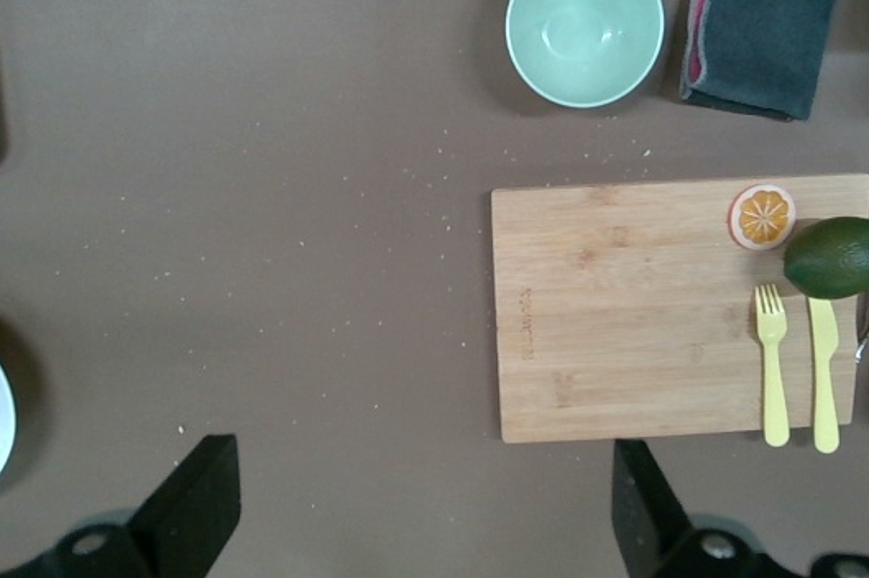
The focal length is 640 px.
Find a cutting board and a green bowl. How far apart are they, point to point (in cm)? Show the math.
Cutting board: pixel (625, 281), depth ~ 56.0 cm
Green bowl: pixel (585, 13), depth ~ 51.1 cm
Difference across the image ~ 22.4 cm
Depth difference = 56.0 - 51.1 = 4.9 cm
Total distance = sqrt(difference across the image**2 + depth difference**2) = sqrt(22.4**2 + 4.9**2) = 22.9 cm
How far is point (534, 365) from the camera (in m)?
0.576
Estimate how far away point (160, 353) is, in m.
0.590
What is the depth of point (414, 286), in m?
0.577
